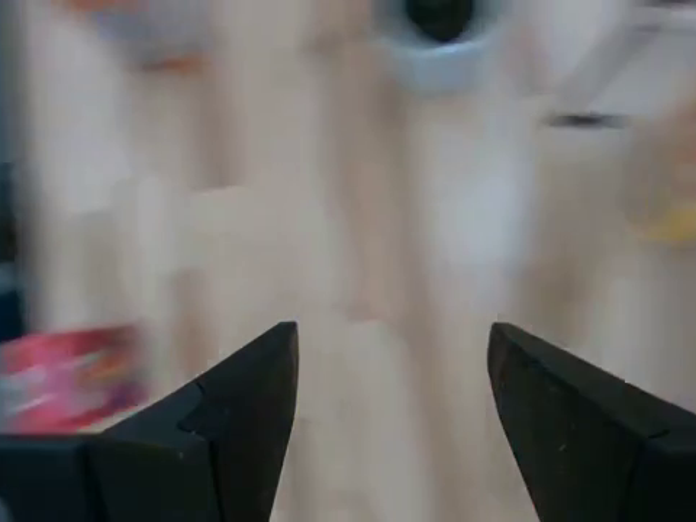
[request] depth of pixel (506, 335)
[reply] 9.7 cm
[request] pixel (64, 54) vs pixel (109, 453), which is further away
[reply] pixel (64, 54)
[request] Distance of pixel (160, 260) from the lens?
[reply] 45.9 cm
